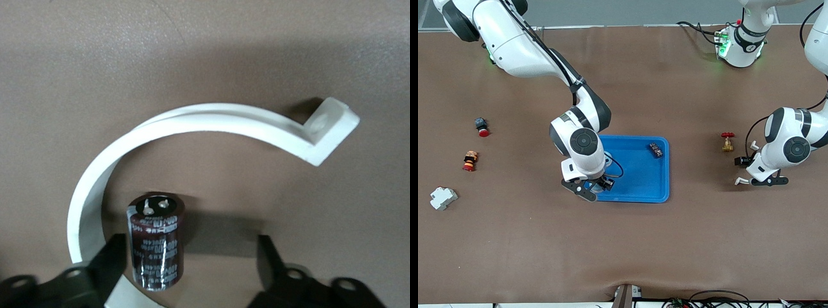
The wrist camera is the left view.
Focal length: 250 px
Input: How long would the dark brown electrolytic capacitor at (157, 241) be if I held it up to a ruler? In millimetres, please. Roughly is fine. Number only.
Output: 54
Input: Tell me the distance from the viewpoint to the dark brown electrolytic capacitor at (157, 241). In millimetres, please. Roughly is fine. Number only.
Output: 123
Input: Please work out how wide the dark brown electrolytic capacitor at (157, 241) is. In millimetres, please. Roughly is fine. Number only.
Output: 27
